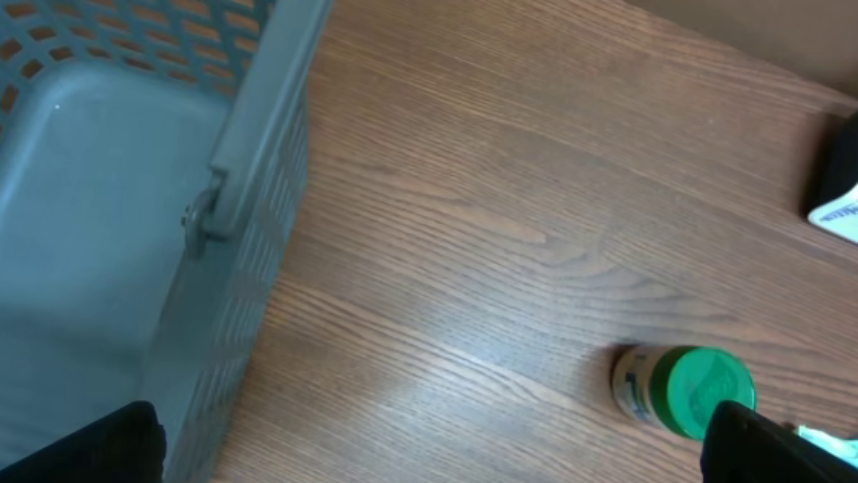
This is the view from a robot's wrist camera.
Tell me how much farther the gripper must advance to line up with the basket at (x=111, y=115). 35.8 cm
how far r the fingers from the green-lidded jar 25.3 cm
How much left-right adjustment before the fingers are lined up with the basket? 25.3 cm to the left
